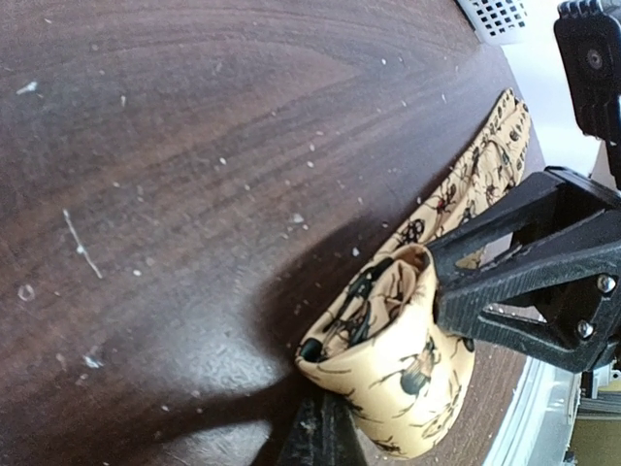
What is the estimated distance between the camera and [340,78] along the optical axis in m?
0.129

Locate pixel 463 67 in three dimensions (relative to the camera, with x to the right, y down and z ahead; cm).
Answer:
(13.0, -15.8, 24.7)

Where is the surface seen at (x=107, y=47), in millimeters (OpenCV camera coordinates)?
(-60, -55, 68)

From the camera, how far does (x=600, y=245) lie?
79 millimetres

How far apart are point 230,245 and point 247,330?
24 mm

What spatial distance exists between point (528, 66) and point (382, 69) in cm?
46.8

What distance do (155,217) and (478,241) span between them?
112mm

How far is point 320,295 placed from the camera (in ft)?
0.348

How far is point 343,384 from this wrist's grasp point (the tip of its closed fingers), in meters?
0.021

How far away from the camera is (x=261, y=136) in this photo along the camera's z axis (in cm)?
9.9

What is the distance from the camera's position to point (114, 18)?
68 mm

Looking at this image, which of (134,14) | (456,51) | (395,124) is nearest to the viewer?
(134,14)

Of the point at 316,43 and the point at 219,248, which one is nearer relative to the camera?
the point at 219,248

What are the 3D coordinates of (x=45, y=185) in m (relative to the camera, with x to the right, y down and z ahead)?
(-0.064, -0.013, 0.057)

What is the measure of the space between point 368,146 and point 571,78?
0.091 meters

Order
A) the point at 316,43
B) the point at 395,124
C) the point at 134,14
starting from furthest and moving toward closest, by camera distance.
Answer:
the point at 395,124, the point at 316,43, the point at 134,14

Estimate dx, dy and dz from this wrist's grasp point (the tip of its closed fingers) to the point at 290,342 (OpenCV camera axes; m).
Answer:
(-0.010, -0.022, 0.003)

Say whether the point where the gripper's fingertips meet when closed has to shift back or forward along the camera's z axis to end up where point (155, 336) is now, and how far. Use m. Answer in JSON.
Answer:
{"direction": "back", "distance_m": 0.023}

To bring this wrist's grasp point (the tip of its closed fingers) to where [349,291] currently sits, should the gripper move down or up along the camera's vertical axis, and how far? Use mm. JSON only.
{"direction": "up", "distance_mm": 37}

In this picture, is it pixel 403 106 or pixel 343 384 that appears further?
pixel 403 106

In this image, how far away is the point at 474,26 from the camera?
12.21 inches

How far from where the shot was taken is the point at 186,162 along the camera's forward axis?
0.269ft

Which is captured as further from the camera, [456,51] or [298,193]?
[456,51]

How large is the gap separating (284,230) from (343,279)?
2.9 cm

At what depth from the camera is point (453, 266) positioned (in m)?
0.122

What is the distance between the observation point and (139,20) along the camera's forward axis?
0.074 metres

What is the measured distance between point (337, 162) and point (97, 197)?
3.27 inches
